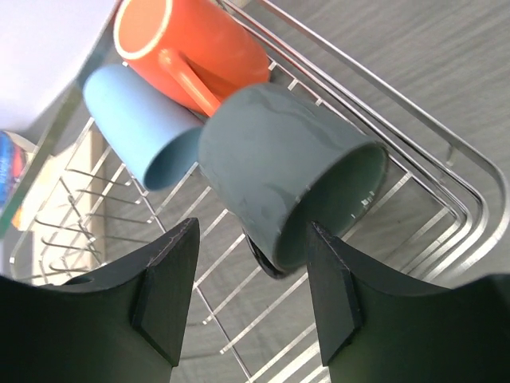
Q: Camera directions only: what left/right, up/down and forward/back move takes the dish rack @ (x=431, y=225) to the light blue cup @ (x=153, y=133)?
A: left: 20.0 cm, then up: 6.8 cm, then forward: 3.3 cm
Q: On which side of the gripper's jaws does the orange mug appear in the photo, left or right?
A: left
Q: To get to the orange mug, does the dish rack @ (x=431, y=225) need to travel up or down in the frame?
A: up
Q: Does 14 cm of forward motion undershoot the orange mug, in terms of where the gripper's fingertips end up? Return a boolean.
A: false
